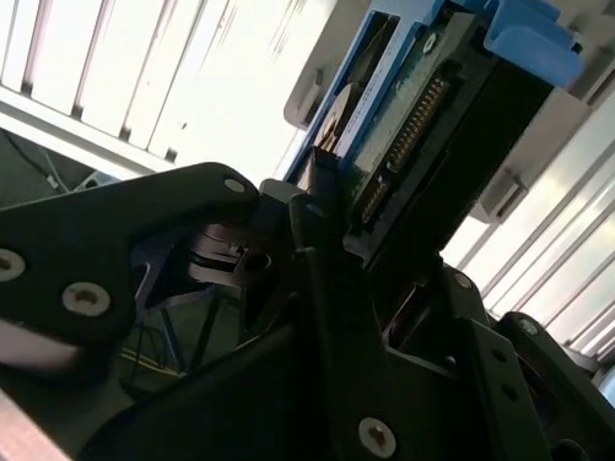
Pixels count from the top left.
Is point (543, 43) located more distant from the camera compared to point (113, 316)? yes
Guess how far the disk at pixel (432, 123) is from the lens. That's 4.4 in.
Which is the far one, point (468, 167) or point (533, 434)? Farther: point (468, 167)
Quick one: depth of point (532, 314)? 19.0 in from the camera.
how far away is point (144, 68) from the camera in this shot Around 15.0 in.
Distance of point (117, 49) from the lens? The camera is 14.7 in from point (117, 49).
